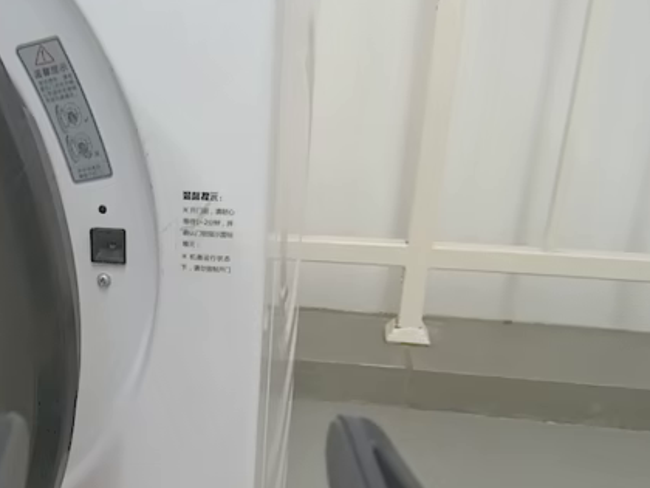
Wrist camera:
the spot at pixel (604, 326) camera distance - 1.6 m
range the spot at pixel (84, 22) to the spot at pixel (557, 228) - 1.2 m
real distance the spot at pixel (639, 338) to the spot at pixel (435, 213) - 0.5 m
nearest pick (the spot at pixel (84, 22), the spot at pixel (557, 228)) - the spot at pixel (84, 22)
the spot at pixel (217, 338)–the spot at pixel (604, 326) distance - 1.3 m
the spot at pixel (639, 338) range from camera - 1.6 m
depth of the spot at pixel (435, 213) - 1.4 m
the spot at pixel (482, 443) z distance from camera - 1.3 m
